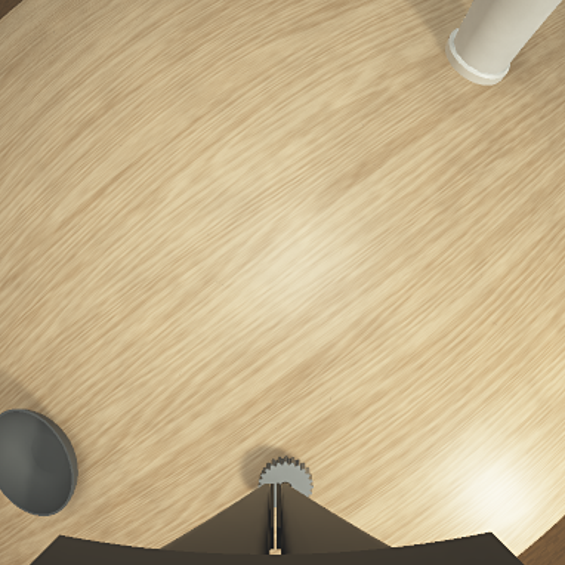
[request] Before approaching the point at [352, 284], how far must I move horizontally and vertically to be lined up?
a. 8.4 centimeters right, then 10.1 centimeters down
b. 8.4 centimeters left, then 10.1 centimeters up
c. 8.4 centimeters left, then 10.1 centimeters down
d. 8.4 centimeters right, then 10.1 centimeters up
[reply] d.
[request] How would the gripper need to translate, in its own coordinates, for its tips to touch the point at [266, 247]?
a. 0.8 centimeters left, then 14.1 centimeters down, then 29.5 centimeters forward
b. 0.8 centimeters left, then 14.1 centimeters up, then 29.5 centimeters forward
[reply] b.
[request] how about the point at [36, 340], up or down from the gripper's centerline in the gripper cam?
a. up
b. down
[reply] a.
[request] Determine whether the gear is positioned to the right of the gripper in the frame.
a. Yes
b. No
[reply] a.
